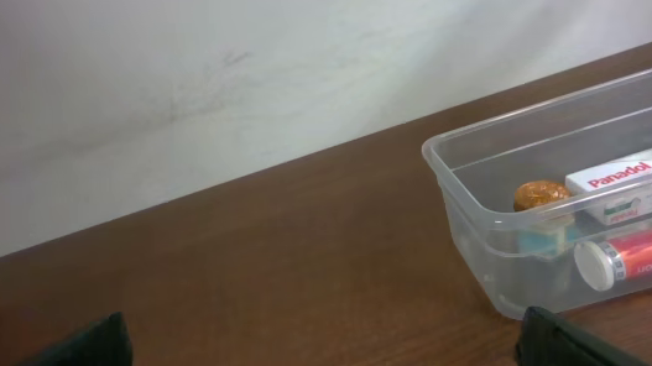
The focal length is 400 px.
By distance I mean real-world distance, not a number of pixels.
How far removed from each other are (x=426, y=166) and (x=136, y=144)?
42.6 centimetres

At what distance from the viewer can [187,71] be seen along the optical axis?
57.2 centimetres

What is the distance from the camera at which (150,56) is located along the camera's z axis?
558 mm

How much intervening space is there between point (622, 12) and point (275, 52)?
530 mm

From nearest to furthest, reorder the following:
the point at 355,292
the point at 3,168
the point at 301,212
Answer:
the point at 355,292
the point at 301,212
the point at 3,168

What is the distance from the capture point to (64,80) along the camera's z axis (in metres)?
0.559

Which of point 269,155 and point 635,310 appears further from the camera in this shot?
point 269,155

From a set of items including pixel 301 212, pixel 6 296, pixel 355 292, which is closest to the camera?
pixel 355 292

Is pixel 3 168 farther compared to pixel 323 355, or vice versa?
pixel 3 168

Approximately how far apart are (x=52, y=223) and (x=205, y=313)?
1.394 feet

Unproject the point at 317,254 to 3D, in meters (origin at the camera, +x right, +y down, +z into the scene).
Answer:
(-0.009, 0.073, 0.412)

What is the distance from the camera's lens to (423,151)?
0.328 meters

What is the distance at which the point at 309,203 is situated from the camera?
50.6 centimetres

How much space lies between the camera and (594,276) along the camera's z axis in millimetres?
259

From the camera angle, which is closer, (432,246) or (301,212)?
(432,246)

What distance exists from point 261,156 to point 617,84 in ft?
1.521

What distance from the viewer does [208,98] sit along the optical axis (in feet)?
1.939

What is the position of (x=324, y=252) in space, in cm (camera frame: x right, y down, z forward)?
(-0.1, 7.1, 41.0)

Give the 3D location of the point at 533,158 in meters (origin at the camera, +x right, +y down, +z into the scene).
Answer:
(0.187, -0.022, 0.358)

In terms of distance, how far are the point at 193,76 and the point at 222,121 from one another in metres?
0.076

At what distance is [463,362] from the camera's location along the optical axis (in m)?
0.260

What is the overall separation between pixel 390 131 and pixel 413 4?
0.602ft

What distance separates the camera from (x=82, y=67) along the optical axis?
1.820 ft
